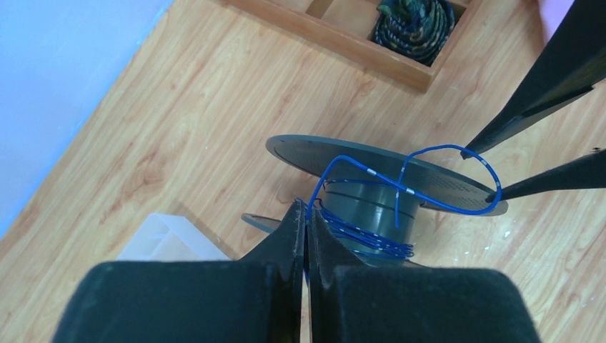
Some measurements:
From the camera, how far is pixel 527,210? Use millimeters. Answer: 329 millimeters
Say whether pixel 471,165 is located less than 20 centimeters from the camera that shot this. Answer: no
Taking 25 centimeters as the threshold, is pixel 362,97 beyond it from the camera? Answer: yes
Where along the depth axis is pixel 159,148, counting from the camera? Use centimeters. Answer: 43.8 centimeters
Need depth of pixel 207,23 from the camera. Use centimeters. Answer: 46.1 centimeters
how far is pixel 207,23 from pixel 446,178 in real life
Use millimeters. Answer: 429 millimeters
